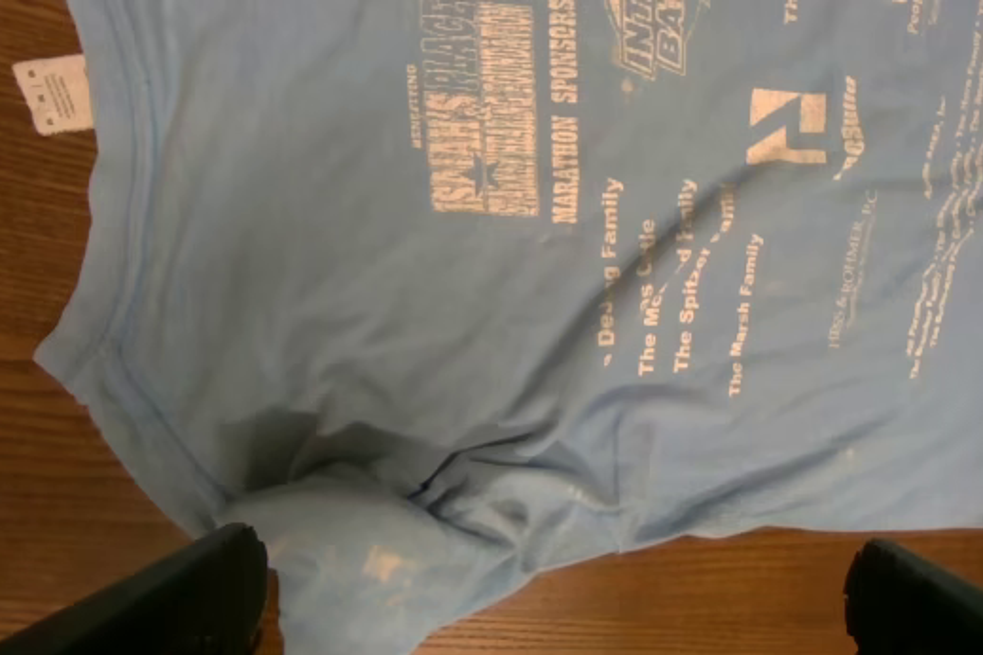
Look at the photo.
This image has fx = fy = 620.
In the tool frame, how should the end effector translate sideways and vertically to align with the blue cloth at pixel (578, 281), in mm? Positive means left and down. [-8, +33]
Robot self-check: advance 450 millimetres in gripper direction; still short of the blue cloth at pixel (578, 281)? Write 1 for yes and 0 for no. 0
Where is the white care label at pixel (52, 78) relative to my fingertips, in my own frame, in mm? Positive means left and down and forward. [+195, -61, +183]
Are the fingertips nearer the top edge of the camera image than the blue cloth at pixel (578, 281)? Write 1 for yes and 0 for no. 0
